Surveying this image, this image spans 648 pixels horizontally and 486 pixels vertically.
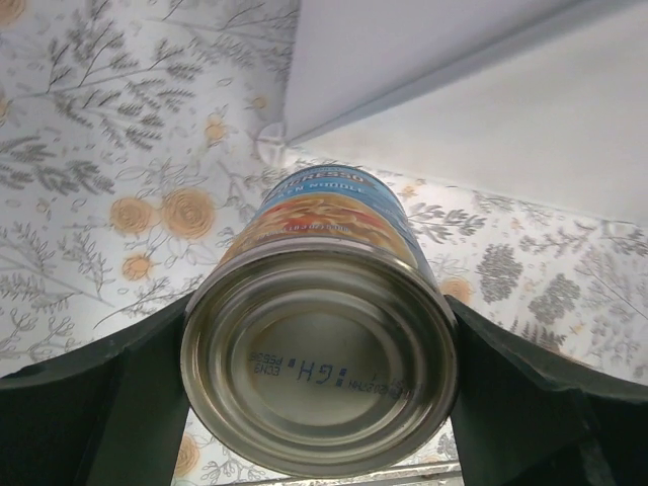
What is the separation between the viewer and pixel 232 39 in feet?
0.97

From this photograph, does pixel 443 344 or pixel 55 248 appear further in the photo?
pixel 55 248

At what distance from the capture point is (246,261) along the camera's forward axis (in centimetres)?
10.2

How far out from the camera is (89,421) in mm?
72

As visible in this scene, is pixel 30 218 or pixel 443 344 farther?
pixel 30 218

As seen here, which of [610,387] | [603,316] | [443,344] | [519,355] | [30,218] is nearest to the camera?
[610,387]

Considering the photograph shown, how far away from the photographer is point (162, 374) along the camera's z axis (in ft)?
0.34

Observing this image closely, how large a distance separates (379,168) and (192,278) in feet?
0.59

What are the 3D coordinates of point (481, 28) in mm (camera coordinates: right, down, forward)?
(39, -56, 99)

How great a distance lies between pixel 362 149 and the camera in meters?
0.26

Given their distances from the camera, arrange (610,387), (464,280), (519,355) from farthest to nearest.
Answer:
(464,280)
(519,355)
(610,387)

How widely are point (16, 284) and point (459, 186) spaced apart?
363mm

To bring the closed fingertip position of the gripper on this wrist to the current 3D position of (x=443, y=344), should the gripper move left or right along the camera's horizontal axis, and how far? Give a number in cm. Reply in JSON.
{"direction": "right", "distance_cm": 3.5}

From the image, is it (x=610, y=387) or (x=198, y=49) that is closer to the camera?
(x=610, y=387)

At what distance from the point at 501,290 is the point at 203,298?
37.8 cm

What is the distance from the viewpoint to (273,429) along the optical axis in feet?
0.38

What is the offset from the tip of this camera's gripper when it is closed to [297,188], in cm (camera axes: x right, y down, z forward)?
(-0.8, -4.2, 0.3)

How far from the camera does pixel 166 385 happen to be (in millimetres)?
105

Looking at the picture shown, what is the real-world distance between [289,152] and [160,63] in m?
0.11

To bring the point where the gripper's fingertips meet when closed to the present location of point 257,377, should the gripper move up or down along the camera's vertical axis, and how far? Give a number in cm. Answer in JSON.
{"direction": "down", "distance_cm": 1.8}

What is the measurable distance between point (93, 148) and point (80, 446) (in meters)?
0.26

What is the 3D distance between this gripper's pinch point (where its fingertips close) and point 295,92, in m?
0.18

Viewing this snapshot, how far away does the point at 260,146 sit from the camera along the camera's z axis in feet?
1.00

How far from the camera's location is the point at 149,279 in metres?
0.30

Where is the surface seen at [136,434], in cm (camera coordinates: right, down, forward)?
(-4.4, 4.3, 8.9)

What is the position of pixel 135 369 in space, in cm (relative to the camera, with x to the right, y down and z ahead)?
(-4.3, 2.7, 8.8)
